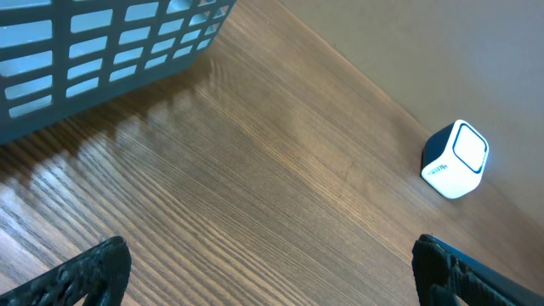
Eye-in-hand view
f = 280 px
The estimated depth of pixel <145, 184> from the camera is 25.5 cm.
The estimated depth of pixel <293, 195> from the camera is 33.5 cm.
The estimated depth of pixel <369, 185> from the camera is 41.9 cm.
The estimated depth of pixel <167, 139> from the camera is 29.0 cm.
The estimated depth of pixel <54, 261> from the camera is 19.5 cm.
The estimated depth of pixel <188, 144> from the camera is 29.9 cm.
